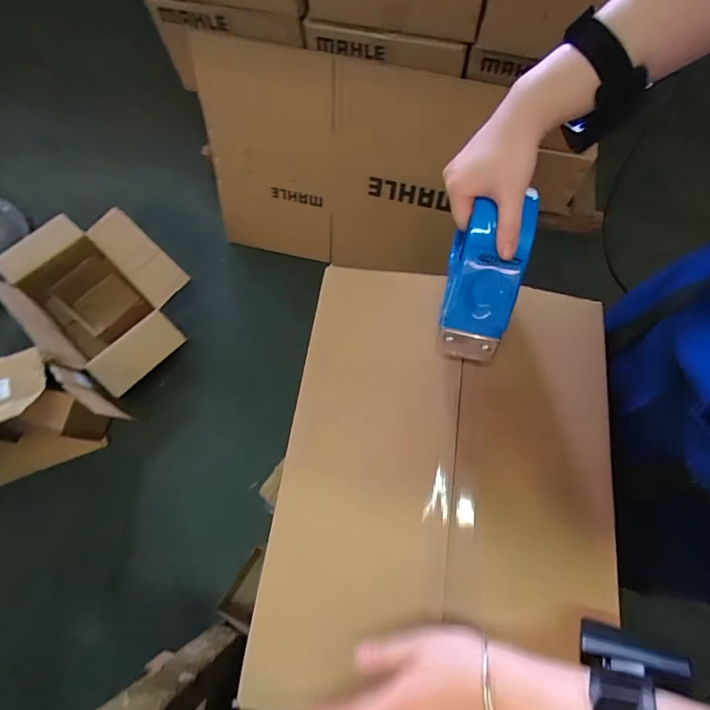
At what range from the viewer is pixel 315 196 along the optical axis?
1.08 metres

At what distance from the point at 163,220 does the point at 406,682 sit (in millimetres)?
1349

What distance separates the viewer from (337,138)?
0.94 meters

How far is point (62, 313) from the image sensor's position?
1.14 m

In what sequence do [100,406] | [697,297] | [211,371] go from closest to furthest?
[697,297] < [100,406] < [211,371]

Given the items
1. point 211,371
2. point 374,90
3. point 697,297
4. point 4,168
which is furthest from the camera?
point 4,168

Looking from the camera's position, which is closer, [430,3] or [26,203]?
[430,3]

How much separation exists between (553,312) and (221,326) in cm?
85.2

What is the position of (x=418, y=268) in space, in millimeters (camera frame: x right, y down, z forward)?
(176, -238, 1195)

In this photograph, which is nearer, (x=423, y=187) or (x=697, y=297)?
(x=697, y=297)

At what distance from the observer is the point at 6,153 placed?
1.26m

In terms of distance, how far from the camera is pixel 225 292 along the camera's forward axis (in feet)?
3.80

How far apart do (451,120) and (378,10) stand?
0.774 feet

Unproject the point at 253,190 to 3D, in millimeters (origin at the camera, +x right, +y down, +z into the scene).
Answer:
(-244, -404, 1099)

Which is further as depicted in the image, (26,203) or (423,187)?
(26,203)

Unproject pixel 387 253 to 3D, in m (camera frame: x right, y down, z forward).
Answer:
(0.090, -0.273, 1.179)

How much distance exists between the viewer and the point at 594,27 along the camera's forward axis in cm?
29.5

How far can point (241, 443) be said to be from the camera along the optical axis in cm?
113.8

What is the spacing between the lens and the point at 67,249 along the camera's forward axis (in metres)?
1.12

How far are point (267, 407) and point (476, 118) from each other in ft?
2.70

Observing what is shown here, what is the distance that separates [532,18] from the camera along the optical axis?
28.33 inches

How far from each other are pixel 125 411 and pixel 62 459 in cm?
18.8

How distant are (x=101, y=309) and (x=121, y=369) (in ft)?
0.64
